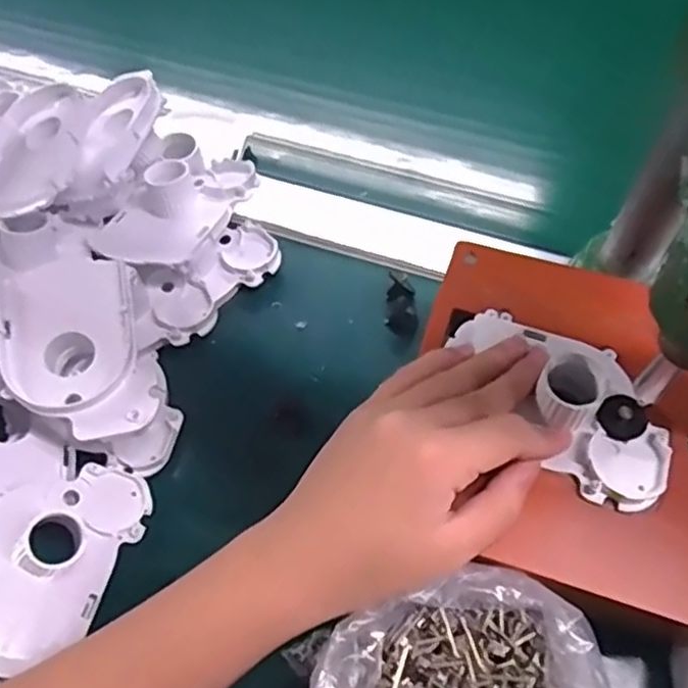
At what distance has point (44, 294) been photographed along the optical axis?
1.184 feet

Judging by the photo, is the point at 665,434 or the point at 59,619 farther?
the point at 59,619

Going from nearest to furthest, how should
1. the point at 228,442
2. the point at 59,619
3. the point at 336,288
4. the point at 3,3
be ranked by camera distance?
the point at 59,619 < the point at 228,442 < the point at 336,288 < the point at 3,3

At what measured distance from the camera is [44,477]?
35.6 cm

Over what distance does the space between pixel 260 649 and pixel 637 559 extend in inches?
6.10

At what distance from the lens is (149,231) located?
402 millimetres

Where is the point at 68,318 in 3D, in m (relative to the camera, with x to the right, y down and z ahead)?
(-0.140, -0.013, 0.354)

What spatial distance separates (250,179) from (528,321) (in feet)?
0.65

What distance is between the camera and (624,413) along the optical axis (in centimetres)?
29.7

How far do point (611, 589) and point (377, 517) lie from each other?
0.10 meters

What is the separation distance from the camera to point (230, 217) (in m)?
0.42

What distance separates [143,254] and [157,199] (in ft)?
0.14

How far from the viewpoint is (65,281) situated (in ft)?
1.19

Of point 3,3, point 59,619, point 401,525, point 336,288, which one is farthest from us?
point 3,3

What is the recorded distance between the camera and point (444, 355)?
12.20 inches

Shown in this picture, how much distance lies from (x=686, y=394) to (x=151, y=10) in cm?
166.6

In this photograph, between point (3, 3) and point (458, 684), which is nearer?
point (458, 684)

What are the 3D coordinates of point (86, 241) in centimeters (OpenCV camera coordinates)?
(-15.0, -6.0, 40.4)

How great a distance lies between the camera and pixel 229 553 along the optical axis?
0.28m

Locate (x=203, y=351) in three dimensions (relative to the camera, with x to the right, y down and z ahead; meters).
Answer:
(-0.081, 0.004, 0.401)

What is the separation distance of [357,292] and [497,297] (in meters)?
0.11

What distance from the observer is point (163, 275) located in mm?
415

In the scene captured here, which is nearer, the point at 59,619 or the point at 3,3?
the point at 59,619
